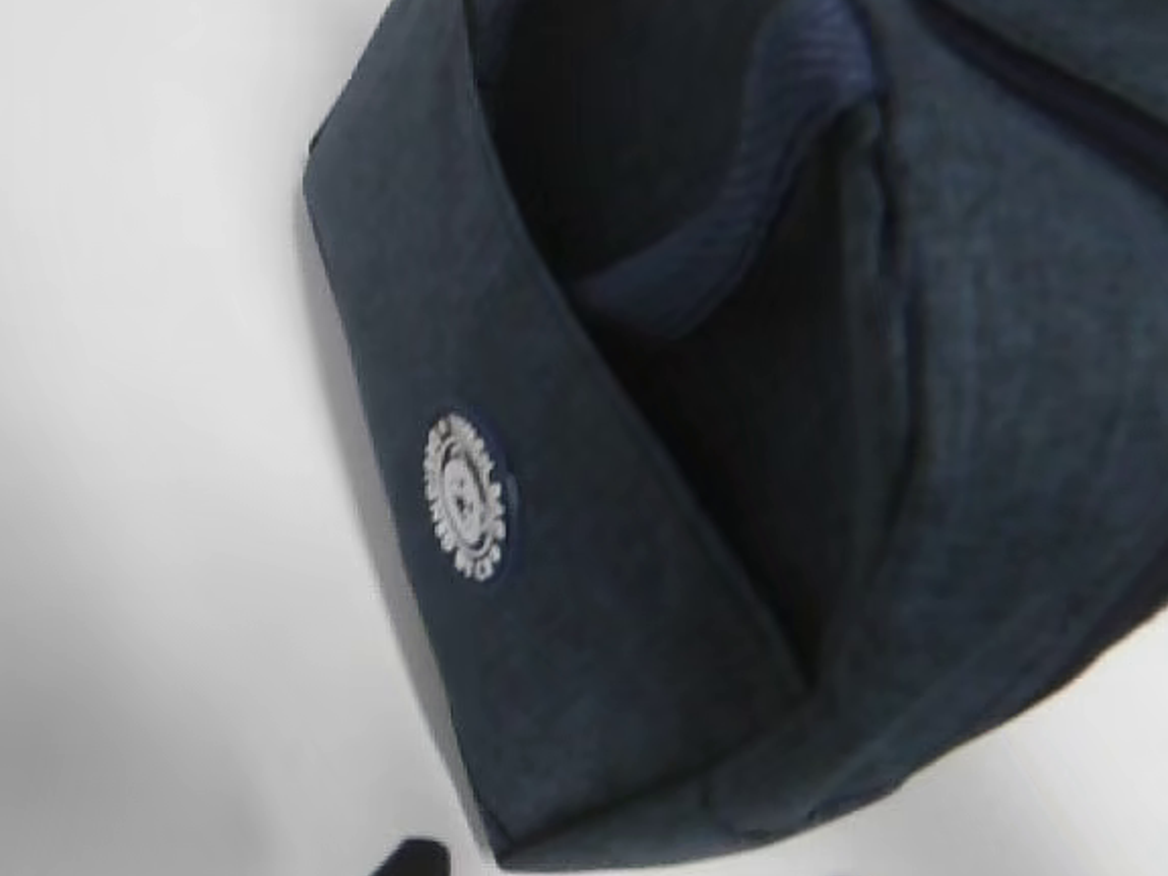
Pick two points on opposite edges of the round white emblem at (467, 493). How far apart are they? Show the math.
Actual span ≈ 3.8 cm
Endpoints: (447, 412), (489, 580)
Span in pixels = √((489 - 447)² + (580 - 412)²) = 173 px
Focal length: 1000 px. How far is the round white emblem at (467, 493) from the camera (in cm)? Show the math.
Depth = focal length · actual span / span in pixels = 1000 · 3.8 / 173 = 22.0 cm
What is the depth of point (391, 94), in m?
0.23
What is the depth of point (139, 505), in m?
0.27
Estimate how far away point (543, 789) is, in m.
0.21
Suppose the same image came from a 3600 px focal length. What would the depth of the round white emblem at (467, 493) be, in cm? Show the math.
Depth = focal length · actual span / span in pixels = 3600 · 3.8 / 173 = 79.1 cm
